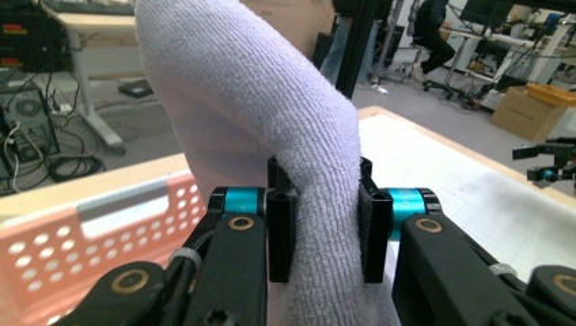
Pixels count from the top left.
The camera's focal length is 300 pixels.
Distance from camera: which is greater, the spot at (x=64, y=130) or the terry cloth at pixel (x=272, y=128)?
The spot at (x=64, y=130).
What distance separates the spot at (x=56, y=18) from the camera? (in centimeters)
113.7 cm.
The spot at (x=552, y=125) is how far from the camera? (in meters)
2.733 m.
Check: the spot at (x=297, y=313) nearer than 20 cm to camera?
Yes.
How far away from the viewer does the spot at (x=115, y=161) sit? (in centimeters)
145.9 cm.
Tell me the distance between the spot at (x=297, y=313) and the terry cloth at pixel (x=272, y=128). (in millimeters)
53 mm.
